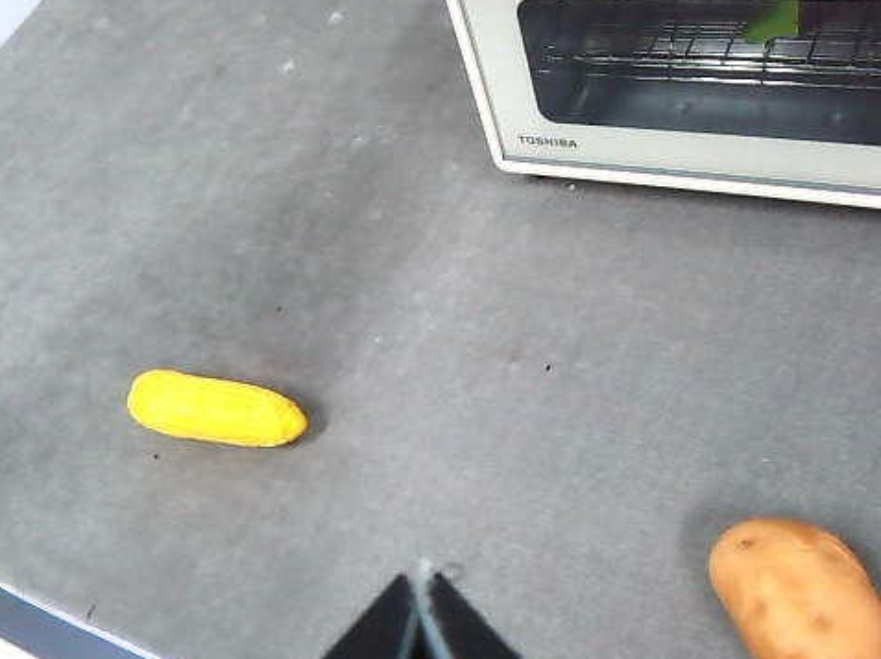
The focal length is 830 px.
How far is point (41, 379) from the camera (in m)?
0.66
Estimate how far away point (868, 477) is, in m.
0.43
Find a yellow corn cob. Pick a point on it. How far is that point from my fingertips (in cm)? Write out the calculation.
Where the fingertips would meet: pixel (422, 593), depth: about 13.4 cm
Yellow corn cob: pixel (217, 408), depth: about 53.8 cm
Forward = object depth - fingertip depth = 53.8 - 13.4 = 40.4 cm
Right of the fingertips: about -13.3 cm
Down from the fingertips: about -4.2 cm
Straight-line distance = sqrt(forward^2 + right^2 + down^2) = sqrt(40.4^2 + (-13.3)^2 + (-4.2)^2) = 42.7 cm
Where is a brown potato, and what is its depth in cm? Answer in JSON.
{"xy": [804, 608], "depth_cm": 35.9}
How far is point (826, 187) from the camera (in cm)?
48.8
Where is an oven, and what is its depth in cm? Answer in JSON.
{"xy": [741, 85], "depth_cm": 51.3}
